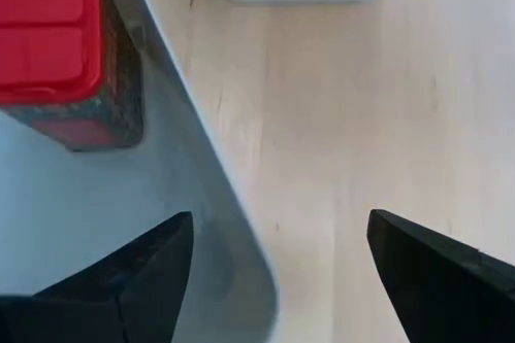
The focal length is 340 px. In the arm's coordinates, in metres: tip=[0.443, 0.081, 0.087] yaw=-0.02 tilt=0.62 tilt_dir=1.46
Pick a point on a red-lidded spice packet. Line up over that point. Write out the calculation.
Red-lidded spice packet: pixel (29, 49)
Going straight down, the gripper lands at: (254, 245)
Offset right in the picture ≈ -0.088 m
Offset up in the picture ≈ 0.062 m
Picture right, in the arm's axes = (cos(yaw), sin(yaw)) = (cos(-0.02), sin(-0.02)) = (1.000, -0.020)
Picture up, in the arm's axes = (-sin(yaw), cos(yaw)) = (0.020, 1.000)
Move = offset right × picture right + offset up × picture up = -0.088 × (1.000, -0.020) + 0.062 × (0.020, 1.000) = (-0.087, 0.064) m
Goal = tip + move = (0.443, 0.081) + (-0.087, 0.064) = (0.356, 0.145) m
Length of the move = √((-0.087)² + 0.064²) = 0.108 m
Lined up already (within 0.02 m)? 0.108 ≥ 0.02, so no
